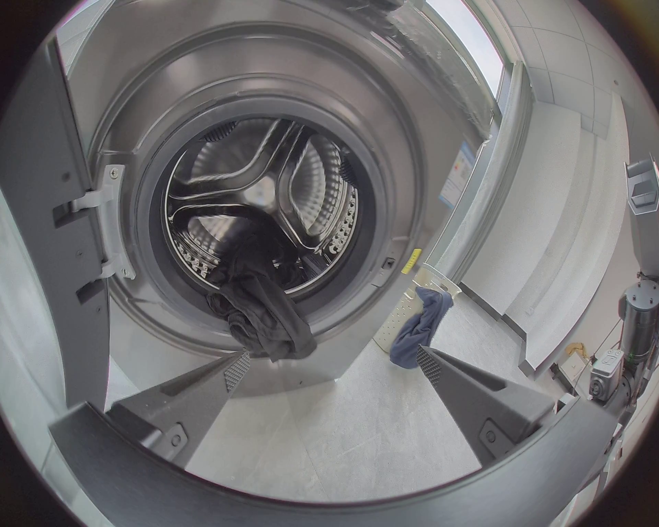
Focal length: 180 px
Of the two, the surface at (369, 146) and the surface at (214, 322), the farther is the surface at (214, 322).
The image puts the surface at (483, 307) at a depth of 1.667 meters.
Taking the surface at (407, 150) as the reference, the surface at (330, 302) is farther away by 0.109 meters.
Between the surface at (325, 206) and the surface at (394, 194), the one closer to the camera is the surface at (394, 194).
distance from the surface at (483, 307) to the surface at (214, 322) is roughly 2.511 meters
